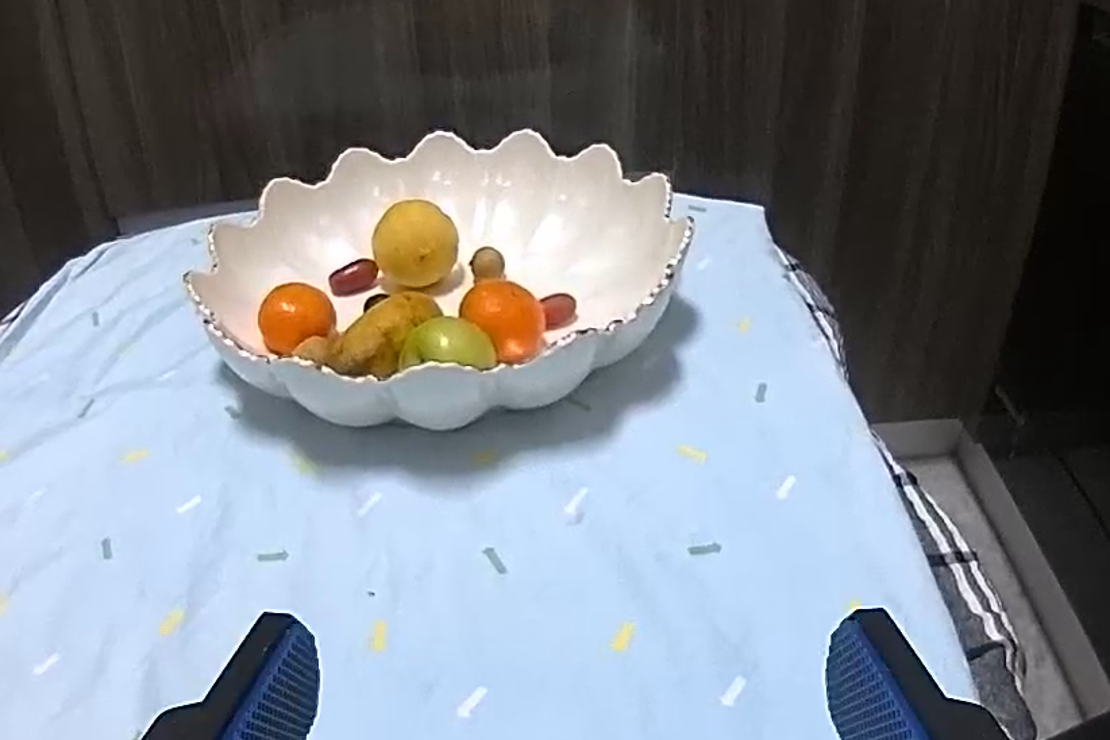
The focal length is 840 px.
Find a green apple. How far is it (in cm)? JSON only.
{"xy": [458, 336], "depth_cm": 40.1}
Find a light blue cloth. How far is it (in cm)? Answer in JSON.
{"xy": [593, 598], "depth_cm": 33.1}
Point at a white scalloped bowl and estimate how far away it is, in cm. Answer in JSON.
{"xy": [593, 232], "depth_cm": 52.2}
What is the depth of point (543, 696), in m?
0.29
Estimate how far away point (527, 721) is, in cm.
28.4
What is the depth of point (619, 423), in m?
0.42
